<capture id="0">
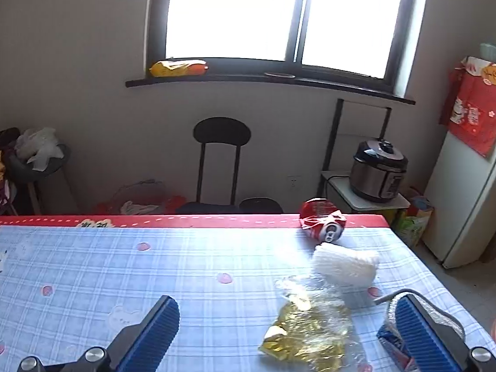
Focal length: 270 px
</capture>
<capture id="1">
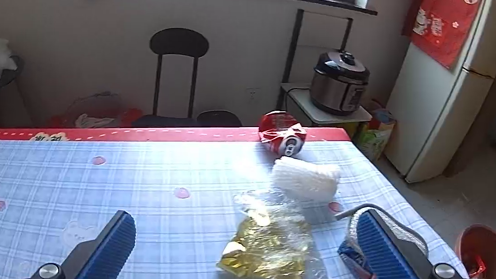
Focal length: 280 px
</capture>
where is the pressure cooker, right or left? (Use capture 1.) right
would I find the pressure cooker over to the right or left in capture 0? right
